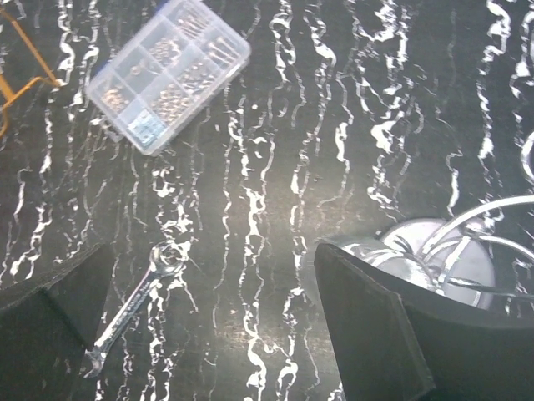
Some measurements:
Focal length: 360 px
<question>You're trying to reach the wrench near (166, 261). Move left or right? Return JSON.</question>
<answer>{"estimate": "left"}</answer>
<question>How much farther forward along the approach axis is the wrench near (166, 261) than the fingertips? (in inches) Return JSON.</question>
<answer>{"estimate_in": 7}</answer>
